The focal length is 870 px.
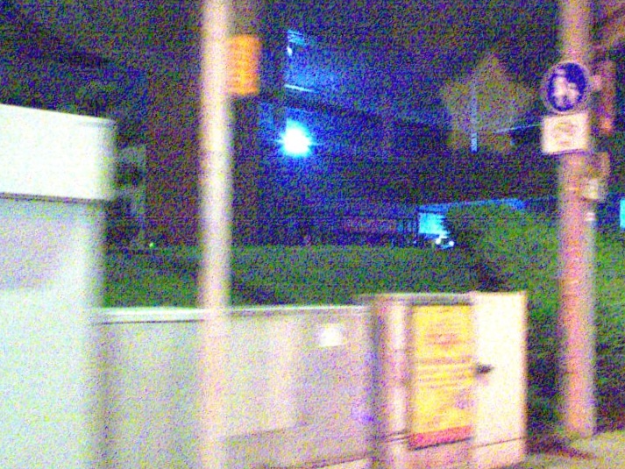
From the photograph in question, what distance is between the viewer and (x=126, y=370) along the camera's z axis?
401 cm

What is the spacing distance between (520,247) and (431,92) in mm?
39365

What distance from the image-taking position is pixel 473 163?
4942 cm

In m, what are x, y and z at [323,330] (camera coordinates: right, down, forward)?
(0.06, 0.52, 4.87)

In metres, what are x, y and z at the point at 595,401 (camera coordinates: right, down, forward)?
(2.56, 1.46, 7.82)

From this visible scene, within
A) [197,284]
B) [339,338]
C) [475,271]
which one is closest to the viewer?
[339,338]

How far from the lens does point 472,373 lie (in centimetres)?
572

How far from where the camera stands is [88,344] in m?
3.48

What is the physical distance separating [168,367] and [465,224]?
11.5 m

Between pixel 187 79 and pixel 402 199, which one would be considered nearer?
pixel 187 79

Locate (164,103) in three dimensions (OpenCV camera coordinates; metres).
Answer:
(-8.01, -6.83, 47.42)

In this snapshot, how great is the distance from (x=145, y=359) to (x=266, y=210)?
1750 inches

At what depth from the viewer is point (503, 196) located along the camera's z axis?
54.1 feet

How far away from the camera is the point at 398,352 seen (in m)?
5.31

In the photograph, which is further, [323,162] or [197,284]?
[323,162]

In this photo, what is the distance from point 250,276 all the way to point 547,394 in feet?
15.4

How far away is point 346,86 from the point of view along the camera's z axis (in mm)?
48390

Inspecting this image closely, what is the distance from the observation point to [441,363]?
554 centimetres

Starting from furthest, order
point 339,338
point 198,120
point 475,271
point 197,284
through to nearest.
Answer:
1. point 198,120
2. point 475,271
3. point 197,284
4. point 339,338

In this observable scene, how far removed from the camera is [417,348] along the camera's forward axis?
534 cm

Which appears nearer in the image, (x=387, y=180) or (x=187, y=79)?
(x=187, y=79)

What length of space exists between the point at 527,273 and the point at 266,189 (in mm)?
38140

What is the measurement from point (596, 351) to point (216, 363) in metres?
4.61
